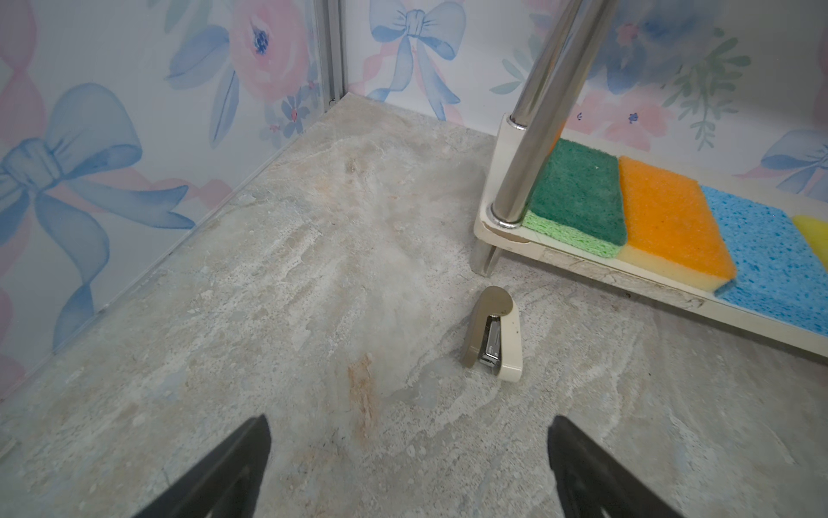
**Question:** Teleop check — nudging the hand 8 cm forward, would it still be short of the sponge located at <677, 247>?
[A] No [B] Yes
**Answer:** B

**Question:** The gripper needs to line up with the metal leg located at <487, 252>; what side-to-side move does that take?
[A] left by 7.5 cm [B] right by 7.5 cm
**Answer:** B

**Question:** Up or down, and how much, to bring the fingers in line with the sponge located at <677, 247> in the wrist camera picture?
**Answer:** Up by 0.6 cm

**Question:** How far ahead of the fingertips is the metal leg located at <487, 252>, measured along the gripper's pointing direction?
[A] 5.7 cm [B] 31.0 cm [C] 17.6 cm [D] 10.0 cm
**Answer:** C

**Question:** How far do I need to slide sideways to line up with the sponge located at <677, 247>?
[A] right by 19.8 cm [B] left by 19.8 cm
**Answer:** A

